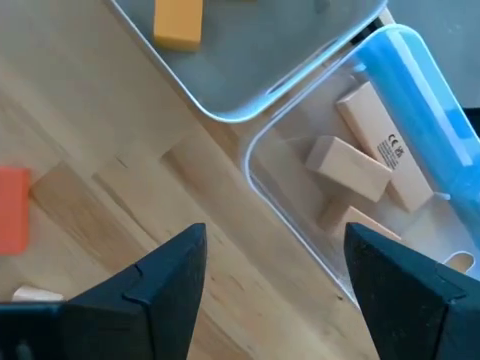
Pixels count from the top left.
Between the plain pale wood block seen at 336,160 and the orange block seen at 0,181, which object is the closer one to the gripper's fingertips?
Answer: the plain pale wood block
The orange-yellow block seen at 172,26 stays put; if you carried the orange block seen at 0,181 there, would you move it right or left across the image?
Answer: right
In the picture, does the path from the orange-yellow block seen at 172,26 to the plain pale wood block seen at 336,160 go down or up?
Answer: down
If the gripper moves 31 cm forward, will its fingertips overshoot the orange-yellow block seen at 172,26?
Answer: yes
